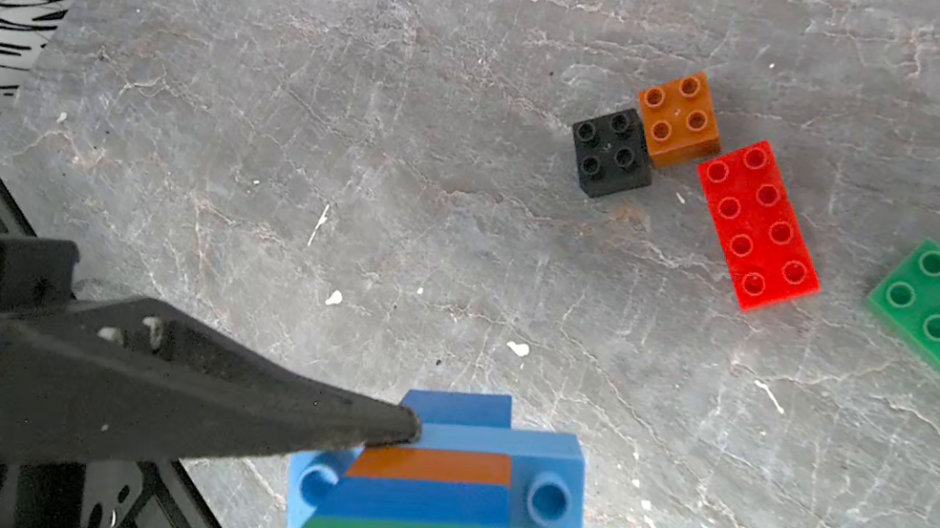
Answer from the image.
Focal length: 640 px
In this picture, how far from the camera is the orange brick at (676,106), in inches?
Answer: About 11.7 inches from the camera.
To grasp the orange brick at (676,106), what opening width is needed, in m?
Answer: I'd put it at 0.031 meters.
